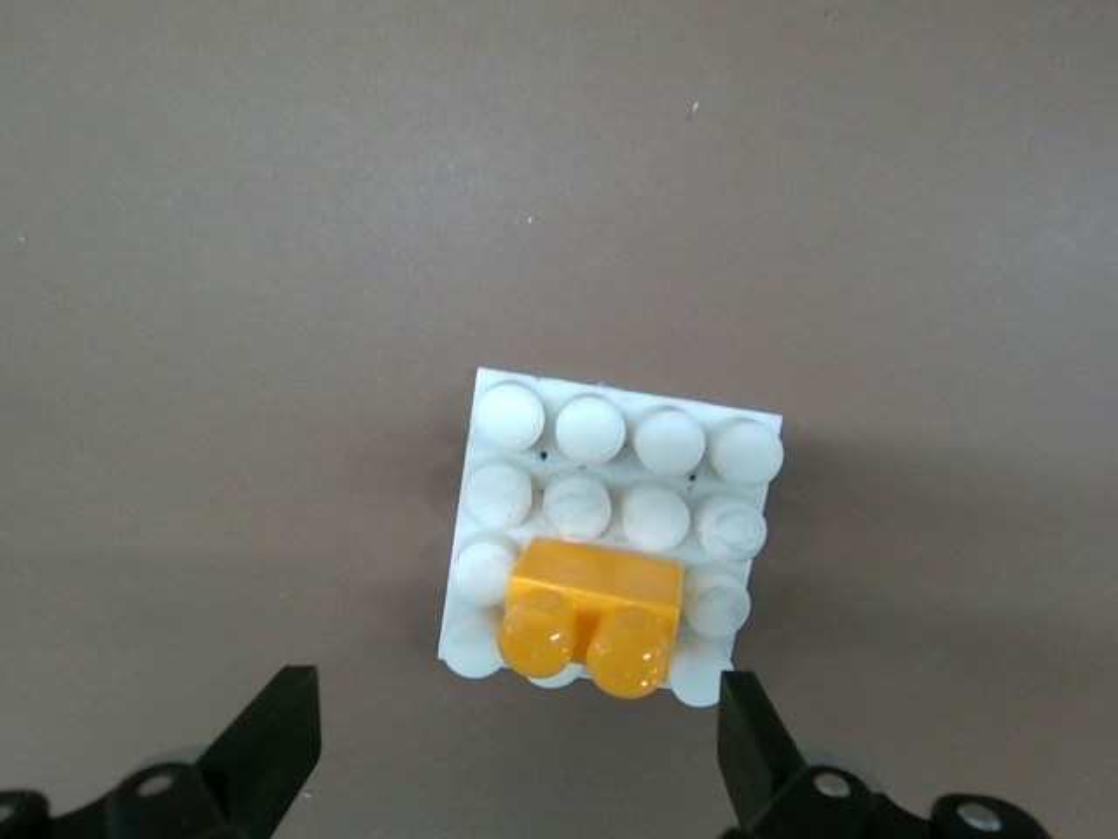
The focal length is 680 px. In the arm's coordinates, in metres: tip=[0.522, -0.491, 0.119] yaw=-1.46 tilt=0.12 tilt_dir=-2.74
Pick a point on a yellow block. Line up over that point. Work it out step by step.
Yellow block: at (584, 603)
Going straight down, the gripper lands at: (529, 517)
Gap right in the image ≈ 0.020 m
Gap up in the image ≈ -0.018 m
Image right, in the arm's axes = (cos(yaw), sin(yaw)) = (cos(-1.46), sin(-1.46)) = (0.111, -0.994)
Image up, in the arm's axes = (-sin(yaw), cos(yaw)) = (0.994, 0.111)
Move = gap right × image right + gap up × image up = 0.020 × (0.111, -0.994) + (-0.018) × (0.994, 0.111) = (-0.016, -0.022) m
Goal = tip + move = (0.522, -0.491) + (-0.016, -0.022) = (0.506, -0.513) m
Distance to move = √((-0.016)² + (-0.022)²) = 0.027 m
Lined up before moving (within 0.02 m)? 0.027 ≥ 0.02, so no
